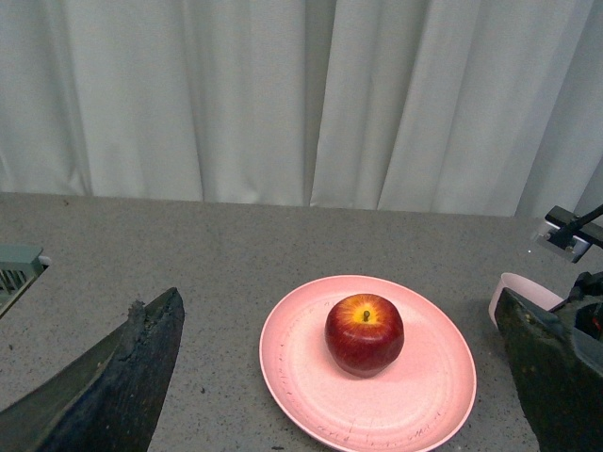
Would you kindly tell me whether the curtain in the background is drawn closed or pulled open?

Drawn closed

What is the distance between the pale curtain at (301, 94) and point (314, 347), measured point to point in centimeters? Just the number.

39.1

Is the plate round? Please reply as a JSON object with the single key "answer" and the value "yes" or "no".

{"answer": "yes"}

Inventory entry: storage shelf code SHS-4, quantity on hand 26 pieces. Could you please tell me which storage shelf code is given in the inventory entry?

The storage shelf code is SHS-4.

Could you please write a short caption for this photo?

A dark red apple rests on a pink plate between two gripper fingers.

